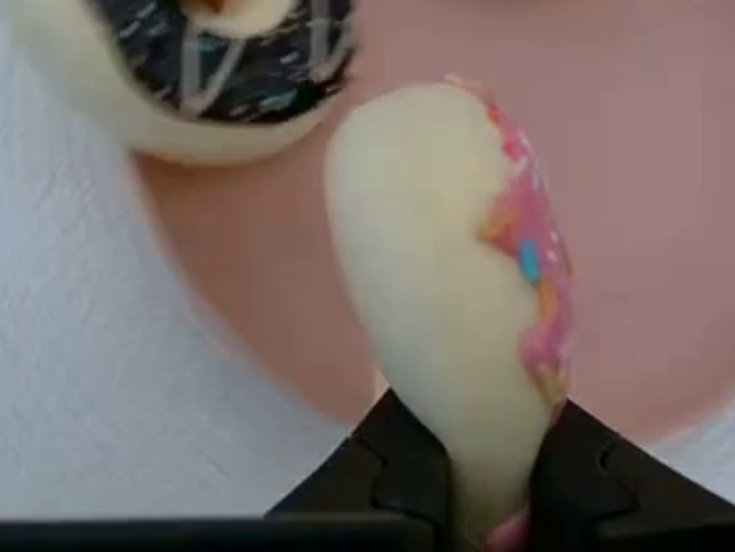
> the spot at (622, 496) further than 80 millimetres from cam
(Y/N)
N.
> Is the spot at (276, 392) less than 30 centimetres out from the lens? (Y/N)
Y.
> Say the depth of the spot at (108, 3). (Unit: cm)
13.7 centimetres.
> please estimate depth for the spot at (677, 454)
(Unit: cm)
18.5 centimetres.
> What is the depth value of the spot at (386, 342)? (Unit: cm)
8.5 centimetres.
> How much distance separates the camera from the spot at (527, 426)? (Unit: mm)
77 millimetres.
